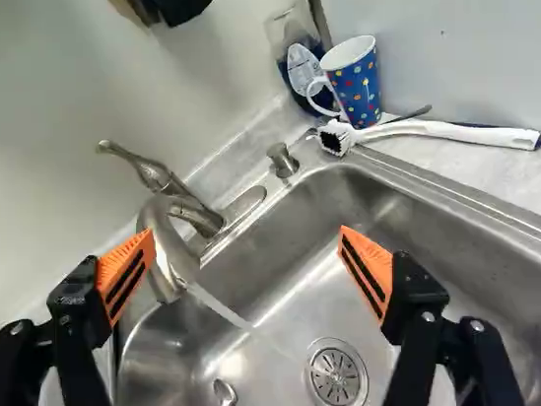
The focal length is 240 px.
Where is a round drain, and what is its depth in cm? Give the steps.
Pixel: (336, 374)
Endpoints: (306, 372), (367, 372)
Apparent size = 367 − 306 = 61 px
Real size ≈ 10.4 cm
Depth = focal length × real size / apparent size = 240 × 10.4 / 61 = 40.9 cm
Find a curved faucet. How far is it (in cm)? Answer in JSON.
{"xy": [168, 238], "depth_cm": 22.5}
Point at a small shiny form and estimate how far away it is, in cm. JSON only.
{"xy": [225, 393], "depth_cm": 45.4}
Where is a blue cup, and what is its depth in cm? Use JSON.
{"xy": [354, 83], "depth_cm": 38.6}
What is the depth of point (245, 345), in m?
0.502
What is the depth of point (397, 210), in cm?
38.3
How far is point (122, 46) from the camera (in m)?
0.375
